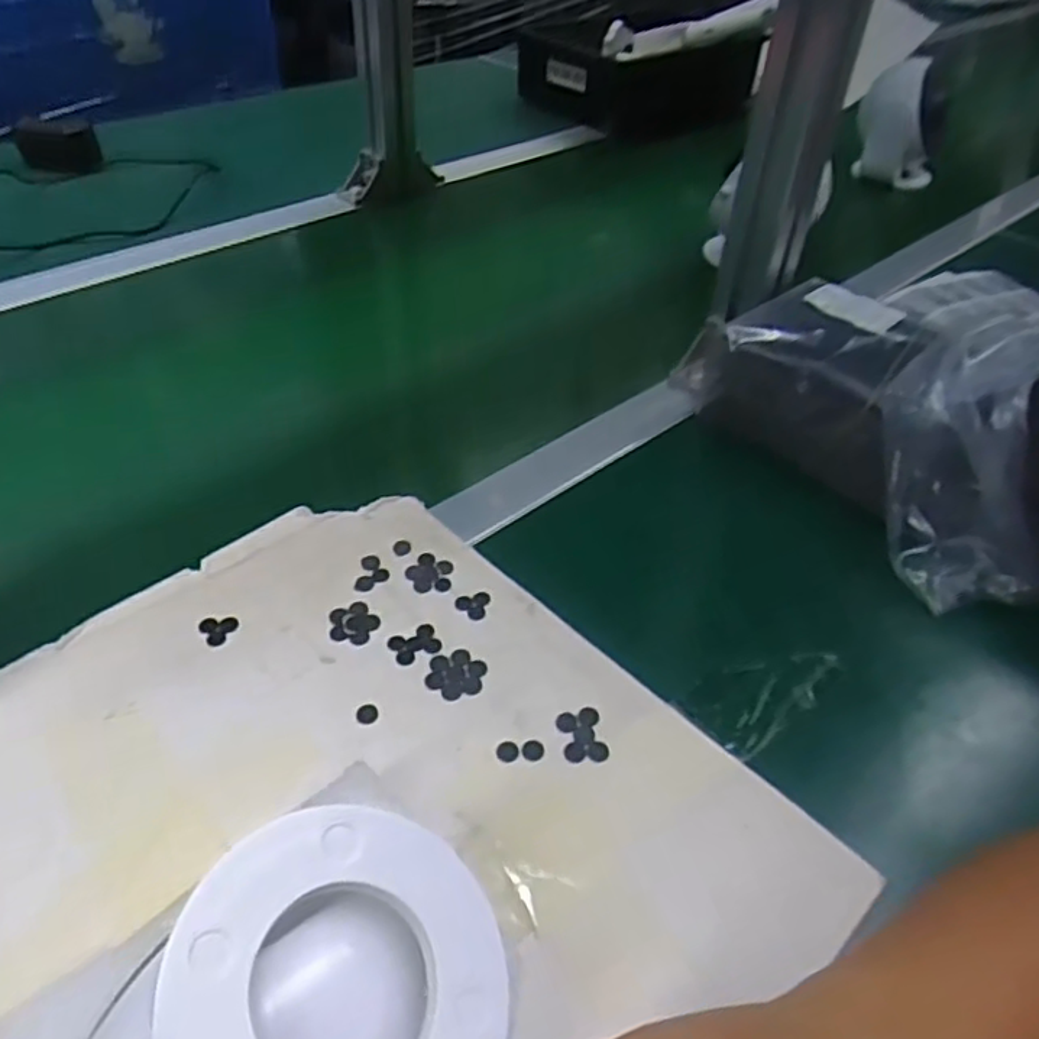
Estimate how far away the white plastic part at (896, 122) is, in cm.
94.5
